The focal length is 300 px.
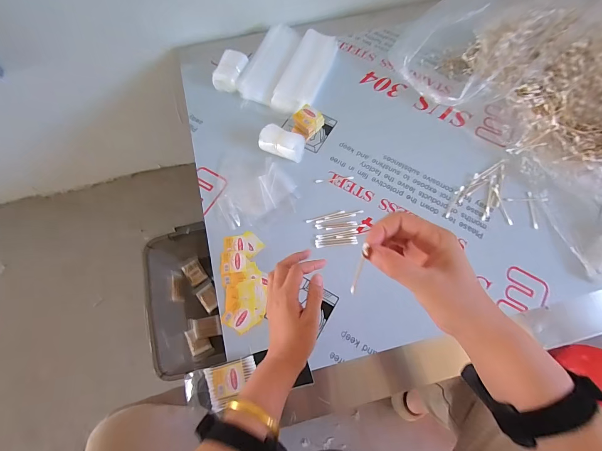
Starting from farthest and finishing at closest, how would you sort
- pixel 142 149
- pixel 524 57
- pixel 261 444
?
pixel 142 149 > pixel 524 57 > pixel 261 444

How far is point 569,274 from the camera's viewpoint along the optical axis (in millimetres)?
527

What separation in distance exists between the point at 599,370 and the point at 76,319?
1.502 metres

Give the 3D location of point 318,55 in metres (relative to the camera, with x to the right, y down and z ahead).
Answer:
(0.037, -0.368, 0.655)

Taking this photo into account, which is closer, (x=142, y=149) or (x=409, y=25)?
(x=409, y=25)

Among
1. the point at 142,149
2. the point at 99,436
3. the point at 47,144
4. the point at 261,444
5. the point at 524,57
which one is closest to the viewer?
the point at 261,444

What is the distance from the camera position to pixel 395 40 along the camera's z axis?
67.5cm

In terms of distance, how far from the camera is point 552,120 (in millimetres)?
562

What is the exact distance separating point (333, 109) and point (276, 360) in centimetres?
49.0

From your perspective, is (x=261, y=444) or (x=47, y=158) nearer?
(x=261, y=444)

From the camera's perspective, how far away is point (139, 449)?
0.397 meters

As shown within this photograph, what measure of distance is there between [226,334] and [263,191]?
254 millimetres

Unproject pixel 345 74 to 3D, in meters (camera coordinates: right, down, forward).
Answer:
(0.095, -0.324, 0.654)

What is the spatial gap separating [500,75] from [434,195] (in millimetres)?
287

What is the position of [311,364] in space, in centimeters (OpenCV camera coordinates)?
(1.7, 21.9, 48.2)

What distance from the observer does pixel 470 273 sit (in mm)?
263

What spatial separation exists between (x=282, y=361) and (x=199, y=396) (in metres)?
0.189

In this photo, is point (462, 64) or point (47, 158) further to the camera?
point (47, 158)

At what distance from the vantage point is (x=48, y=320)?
991 millimetres

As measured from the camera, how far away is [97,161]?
989 mm

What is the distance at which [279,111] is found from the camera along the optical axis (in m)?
0.622

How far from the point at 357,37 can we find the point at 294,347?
2.227ft

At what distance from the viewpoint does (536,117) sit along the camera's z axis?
0.581 m
